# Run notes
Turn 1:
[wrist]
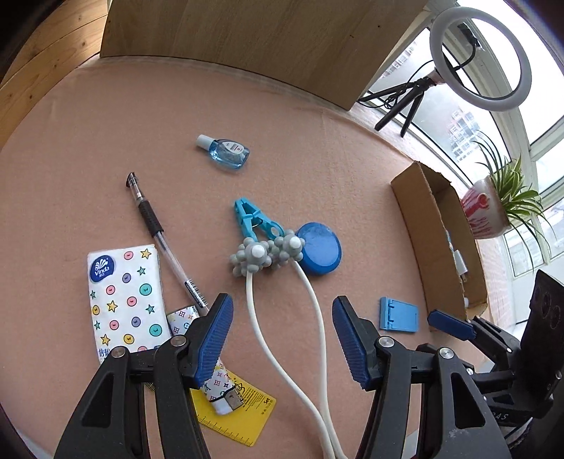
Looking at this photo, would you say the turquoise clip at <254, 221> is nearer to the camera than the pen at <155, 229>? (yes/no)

no

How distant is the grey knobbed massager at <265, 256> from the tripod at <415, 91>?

about 498mm

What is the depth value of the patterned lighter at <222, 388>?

about 117mm

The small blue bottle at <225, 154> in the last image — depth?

about 189mm

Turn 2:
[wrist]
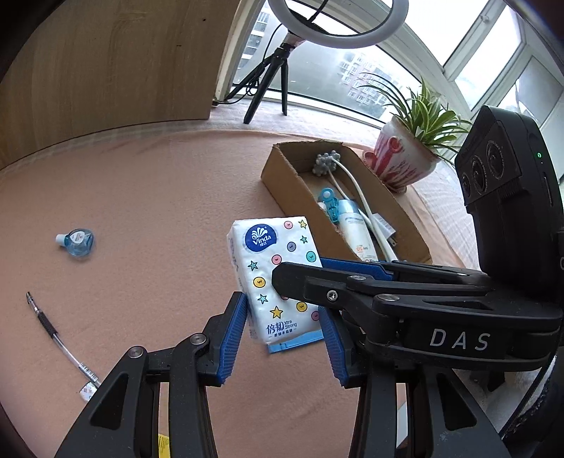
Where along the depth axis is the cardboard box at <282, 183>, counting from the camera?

about 275mm

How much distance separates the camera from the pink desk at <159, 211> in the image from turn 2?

about 226mm

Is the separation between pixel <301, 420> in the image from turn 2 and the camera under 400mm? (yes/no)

yes

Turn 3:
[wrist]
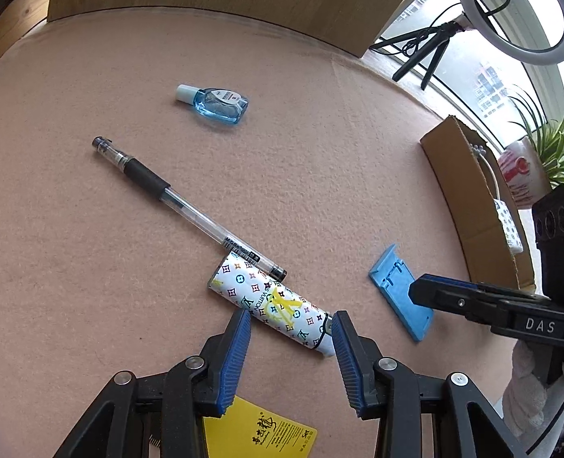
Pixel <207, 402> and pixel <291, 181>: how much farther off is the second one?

about 112mm

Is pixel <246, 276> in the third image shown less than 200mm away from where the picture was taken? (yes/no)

yes

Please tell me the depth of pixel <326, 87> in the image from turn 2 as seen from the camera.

about 556mm

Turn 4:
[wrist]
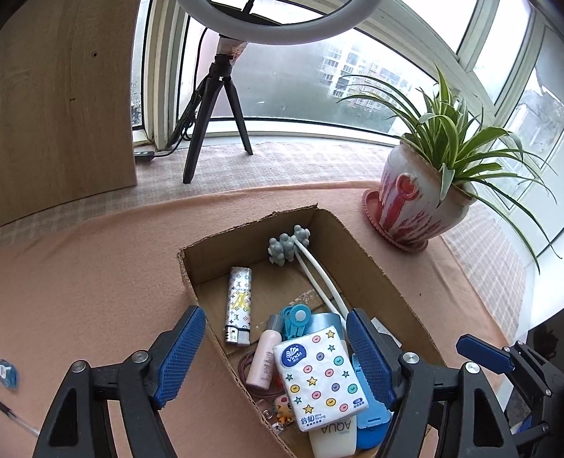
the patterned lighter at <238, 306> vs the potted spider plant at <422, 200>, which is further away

the potted spider plant

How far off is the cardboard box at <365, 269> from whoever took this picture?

about 235mm

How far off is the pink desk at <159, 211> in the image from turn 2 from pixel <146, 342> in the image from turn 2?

about 148mm

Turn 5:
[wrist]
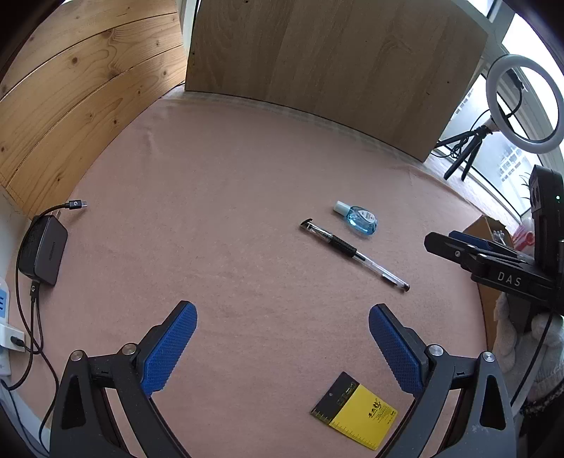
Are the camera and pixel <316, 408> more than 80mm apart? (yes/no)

yes

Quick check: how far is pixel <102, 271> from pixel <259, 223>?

about 168mm

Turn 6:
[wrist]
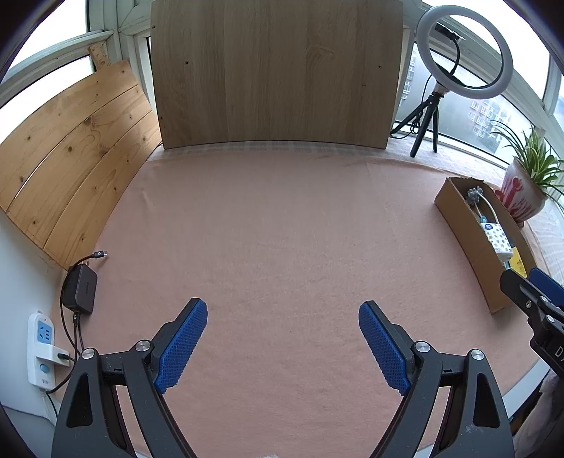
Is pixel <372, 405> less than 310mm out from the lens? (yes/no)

yes

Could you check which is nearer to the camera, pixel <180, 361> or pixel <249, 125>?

pixel <180, 361>

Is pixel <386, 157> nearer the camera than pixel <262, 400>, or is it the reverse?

pixel <262, 400>

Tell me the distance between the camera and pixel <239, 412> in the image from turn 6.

about 163mm

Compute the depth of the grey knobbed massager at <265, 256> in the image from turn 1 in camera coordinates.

about 136mm

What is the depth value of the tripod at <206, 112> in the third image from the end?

about 286mm

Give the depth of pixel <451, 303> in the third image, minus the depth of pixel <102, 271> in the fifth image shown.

-22mm

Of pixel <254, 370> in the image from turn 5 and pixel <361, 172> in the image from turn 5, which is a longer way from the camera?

pixel <361, 172> in the image from turn 5

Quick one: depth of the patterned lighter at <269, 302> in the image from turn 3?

about 121mm

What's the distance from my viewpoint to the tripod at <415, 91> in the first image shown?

about 329mm

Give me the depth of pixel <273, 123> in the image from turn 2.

about 440mm

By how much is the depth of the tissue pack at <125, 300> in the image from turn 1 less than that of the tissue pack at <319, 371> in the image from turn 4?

45mm

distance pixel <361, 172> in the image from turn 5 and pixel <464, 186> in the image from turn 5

about 432mm

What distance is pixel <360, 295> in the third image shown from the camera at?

about 159mm

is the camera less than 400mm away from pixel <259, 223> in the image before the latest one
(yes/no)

yes

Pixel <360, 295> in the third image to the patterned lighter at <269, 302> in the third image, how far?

about 70mm

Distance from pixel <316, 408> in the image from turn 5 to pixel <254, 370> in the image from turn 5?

about 65mm

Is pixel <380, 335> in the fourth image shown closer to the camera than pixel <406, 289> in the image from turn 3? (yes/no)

yes

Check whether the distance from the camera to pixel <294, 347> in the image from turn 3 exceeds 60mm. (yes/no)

yes

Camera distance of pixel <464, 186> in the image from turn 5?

about 448mm

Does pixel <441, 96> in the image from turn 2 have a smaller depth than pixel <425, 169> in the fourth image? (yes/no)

no

